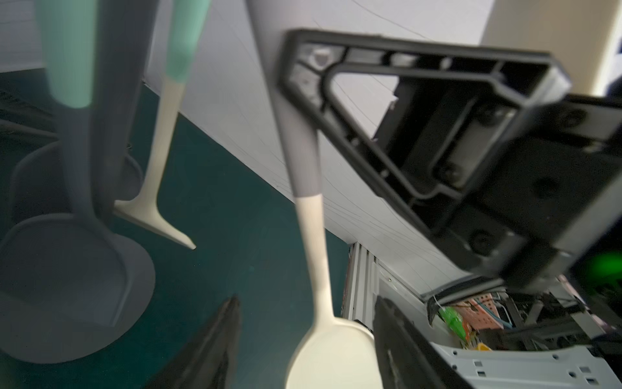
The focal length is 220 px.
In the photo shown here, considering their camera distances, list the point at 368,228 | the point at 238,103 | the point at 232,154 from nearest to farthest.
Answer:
1. the point at 238,103
2. the point at 232,154
3. the point at 368,228

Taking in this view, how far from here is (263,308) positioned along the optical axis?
37.9 centimetres

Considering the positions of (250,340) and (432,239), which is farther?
(250,340)

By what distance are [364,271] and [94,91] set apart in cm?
60.4

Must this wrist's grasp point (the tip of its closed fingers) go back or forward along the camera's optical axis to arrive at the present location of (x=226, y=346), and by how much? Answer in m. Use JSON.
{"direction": "back", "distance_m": 0.019}

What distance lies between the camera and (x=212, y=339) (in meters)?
0.07

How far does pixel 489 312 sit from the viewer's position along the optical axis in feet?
2.19

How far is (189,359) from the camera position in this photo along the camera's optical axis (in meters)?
0.06

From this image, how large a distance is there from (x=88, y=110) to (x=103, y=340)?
29.7cm

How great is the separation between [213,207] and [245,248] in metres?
0.10

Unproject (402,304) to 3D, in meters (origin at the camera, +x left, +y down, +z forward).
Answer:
(-0.260, 0.298, 0.599)

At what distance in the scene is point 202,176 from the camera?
1.496ft

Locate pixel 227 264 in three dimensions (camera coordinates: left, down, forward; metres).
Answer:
(0.142, 0.125, 0.385)

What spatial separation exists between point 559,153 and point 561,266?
0.04 m

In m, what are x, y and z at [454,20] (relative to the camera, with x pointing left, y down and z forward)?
(-0.234, -0.250, 0.345)

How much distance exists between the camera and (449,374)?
2.33 inches

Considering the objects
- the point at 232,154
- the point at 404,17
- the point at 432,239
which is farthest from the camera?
the point at 232,154

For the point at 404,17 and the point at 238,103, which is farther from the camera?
the point at 238,103

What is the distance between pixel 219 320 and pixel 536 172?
0.12 meters

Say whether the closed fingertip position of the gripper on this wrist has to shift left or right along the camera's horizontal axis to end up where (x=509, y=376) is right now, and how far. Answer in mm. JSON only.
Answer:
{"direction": "right", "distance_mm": 265}

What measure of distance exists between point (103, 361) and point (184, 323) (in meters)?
0.08

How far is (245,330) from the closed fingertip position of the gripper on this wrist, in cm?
31.1

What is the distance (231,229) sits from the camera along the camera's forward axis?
42.8 centimetres

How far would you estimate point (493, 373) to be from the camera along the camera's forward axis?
29.6 cm

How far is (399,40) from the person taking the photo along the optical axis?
60 millimetres

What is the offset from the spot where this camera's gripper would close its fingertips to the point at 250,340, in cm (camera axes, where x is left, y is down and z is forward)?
(9.0, 17.1, 24.4)

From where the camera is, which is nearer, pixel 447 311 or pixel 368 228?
pixel 368 228
